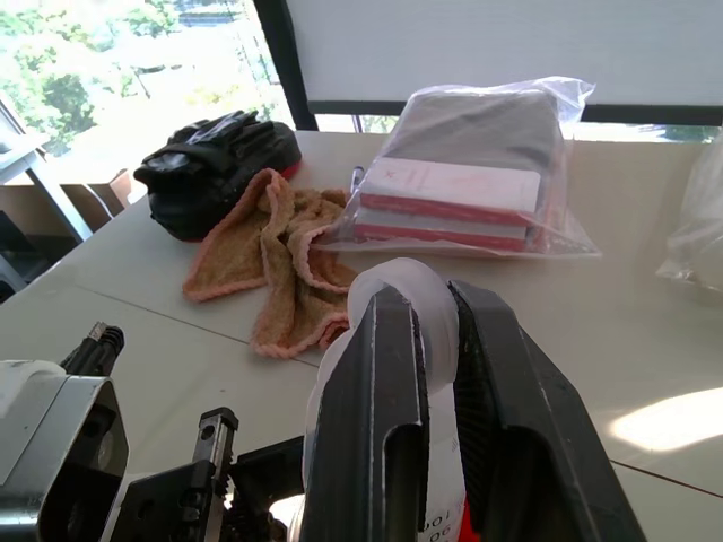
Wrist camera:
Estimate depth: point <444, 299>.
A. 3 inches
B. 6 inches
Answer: A. 3 inches
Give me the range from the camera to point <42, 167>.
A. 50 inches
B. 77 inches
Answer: A. 50 inches
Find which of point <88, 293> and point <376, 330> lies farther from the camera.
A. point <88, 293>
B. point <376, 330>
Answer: A. point <88, 293>
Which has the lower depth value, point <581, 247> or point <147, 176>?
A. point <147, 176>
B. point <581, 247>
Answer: B. point <581, 247>
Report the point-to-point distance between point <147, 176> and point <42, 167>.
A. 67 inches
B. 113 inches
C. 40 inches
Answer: C. 40 inches
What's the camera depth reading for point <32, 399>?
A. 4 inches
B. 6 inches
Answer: A. 4 inches
